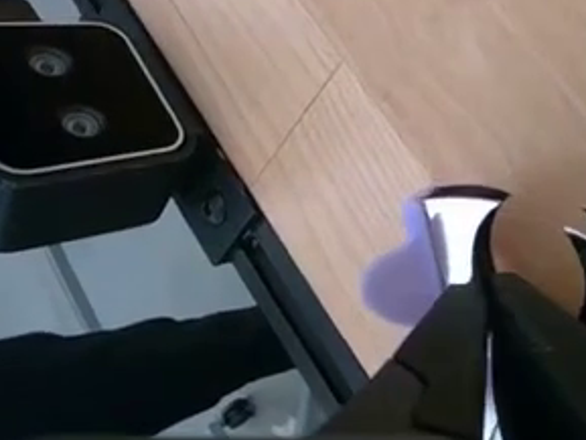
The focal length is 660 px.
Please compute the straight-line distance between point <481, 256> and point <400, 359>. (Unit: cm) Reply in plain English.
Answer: Measured in 3D, the distance from point <481, 256> to point <400, 359> is 3.8 centimeters.
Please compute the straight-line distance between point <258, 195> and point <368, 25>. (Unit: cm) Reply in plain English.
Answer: Measured in 3D, the distance from point <258, 195> to point <368, 25> is 4.2 centimeters.
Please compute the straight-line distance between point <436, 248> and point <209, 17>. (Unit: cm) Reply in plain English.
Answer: Measured in 3D, the distance from point <436, 248> to point <209, 17> is 6.5 centimeters.
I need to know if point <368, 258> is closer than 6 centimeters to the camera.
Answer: no
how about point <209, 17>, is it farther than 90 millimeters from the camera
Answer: yes
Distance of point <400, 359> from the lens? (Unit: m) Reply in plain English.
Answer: The distance between the lens and point <400, 359> is 0.073 meters.
